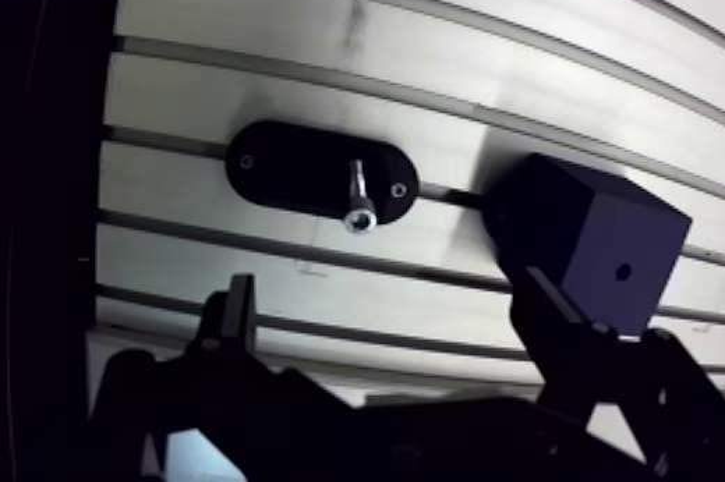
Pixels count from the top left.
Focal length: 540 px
Q: I'd like to know the width of the black oval holder.
[A] 1 inch [B] 2 inches
A: [B]
Q: Tell me the distance from the camera to the bolt.
[A] 10 inches [B] 5 inches
A: [A]
Q: Is the dark cube-shaped block or is the black oval holder the farther one from the camera?
[A] the dark cube-shaped block [B] the black oval holder
A: [B]
Q: Can you tell how far the slotted table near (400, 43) is from the camera?
[A] 10 inches [B] 17 inches
A: [A]
